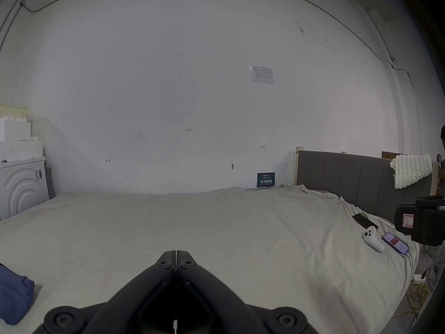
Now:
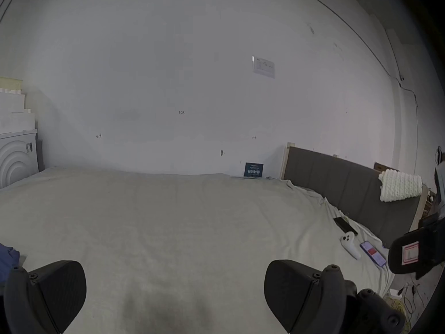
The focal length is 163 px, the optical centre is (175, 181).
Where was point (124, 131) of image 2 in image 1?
[133, 153]
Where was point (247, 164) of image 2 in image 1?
[259, 175]
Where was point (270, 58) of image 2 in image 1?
[267, 64]
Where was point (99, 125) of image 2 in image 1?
[107, 149]
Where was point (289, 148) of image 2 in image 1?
[299, 152]
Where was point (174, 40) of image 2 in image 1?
[173, 59]
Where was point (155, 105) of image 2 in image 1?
[161, 125]
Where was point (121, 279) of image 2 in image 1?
hidden
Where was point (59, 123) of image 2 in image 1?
[67, 150]
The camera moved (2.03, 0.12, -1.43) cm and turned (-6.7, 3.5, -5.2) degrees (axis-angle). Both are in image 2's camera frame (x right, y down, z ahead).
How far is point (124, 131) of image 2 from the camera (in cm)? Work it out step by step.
In image 1: (133, 153)
Lens distortion: small
Without the rotation = (133, 153) rotated by (6.7, -3.5, 5.2) degrees = (125, 128)
Parallax in y = 128 − 131 = -3 px, too small to triangulate
Depth ≈ 117.0 cm
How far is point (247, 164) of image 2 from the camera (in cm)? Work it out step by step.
In image 1: (259, 175)
Lens distortion: too large to triangulate
Depth ≈ 127.2 cm
